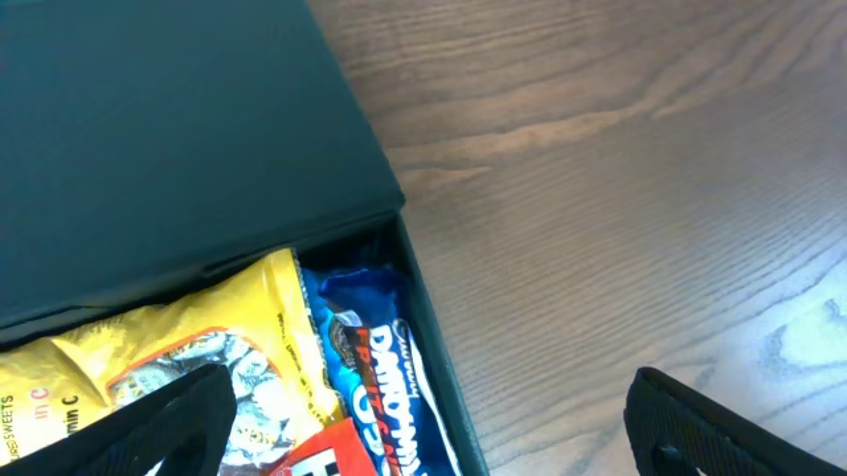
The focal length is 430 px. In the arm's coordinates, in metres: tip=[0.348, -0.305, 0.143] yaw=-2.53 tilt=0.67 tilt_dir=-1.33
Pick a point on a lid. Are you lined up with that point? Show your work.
Lid: at (192, 154)
Where the gripper would land if lowered vertically: (364, 351)
Error right in the image ≈ -0.074 m
Error up in the image ≈ 0.080 m
Image right, in the arm's axes = (cos(yaw), sin(yaw)) = (cos(-2.53), sin(-2.53)) = (-0.819, -0.574)
Image up, in the arm's axes = (-sin(yaw), cos(yaw)) = (0.574, -0.819)
Move = error right × image right + error up × image up = -0.074 × (-0.819, -0.574) + 0.080 × (0.574, -0.819) = (0.107, -0.023) m
New position = tip + move = (0.348, -0.305) + (0.107, -0.023) = (0.455, -0.328) m
Distance to move = √(0.107² + (-0.023)²) = 0.109 m
Lined up (within 0.02 m)? 0.109 ≥ 0.02, so no
